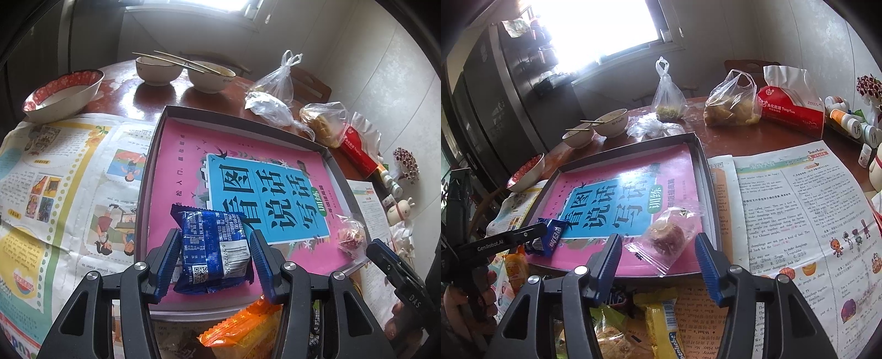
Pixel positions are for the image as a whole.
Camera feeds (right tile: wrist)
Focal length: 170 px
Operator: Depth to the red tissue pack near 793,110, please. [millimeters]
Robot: Estimated at 250 mm.
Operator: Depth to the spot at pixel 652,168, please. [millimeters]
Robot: Estimated at 273 mm.
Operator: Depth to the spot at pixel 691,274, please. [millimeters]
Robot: Estimated at 115 mm.
